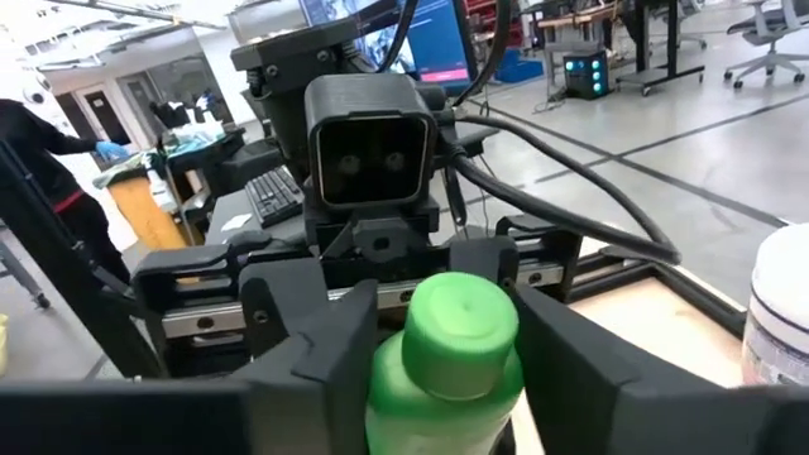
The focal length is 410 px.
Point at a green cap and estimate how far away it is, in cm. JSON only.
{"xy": [462, 314], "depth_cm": 8.3}
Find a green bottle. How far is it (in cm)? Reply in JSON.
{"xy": [448, 372], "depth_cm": 8.0}
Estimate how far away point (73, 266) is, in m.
0.481
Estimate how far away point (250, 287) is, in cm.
14.3
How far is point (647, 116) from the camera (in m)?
3.852
